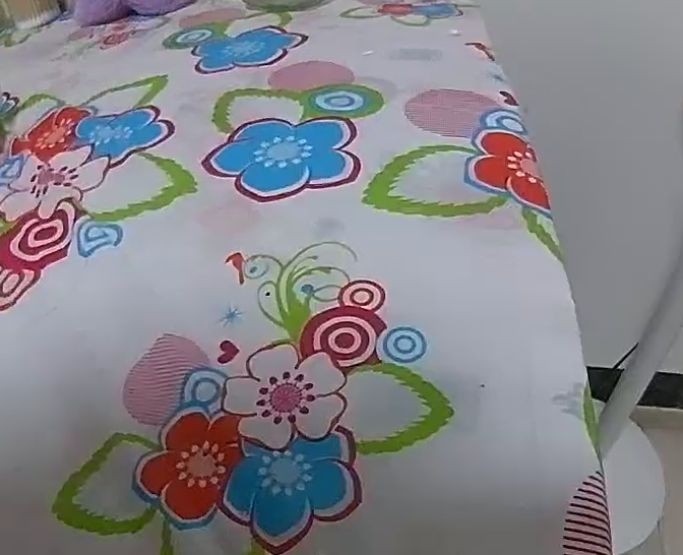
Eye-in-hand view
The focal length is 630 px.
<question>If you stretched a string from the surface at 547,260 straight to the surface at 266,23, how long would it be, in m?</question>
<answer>0.353</answer>
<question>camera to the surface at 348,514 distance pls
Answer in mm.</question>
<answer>171</answer>
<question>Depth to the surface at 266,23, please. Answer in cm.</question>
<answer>50.0</answer>
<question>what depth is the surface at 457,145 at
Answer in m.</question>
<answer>0.325</answer>
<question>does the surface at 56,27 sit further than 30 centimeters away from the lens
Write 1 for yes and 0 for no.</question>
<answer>1</answer>
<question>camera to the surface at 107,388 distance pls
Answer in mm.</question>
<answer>212</answer>
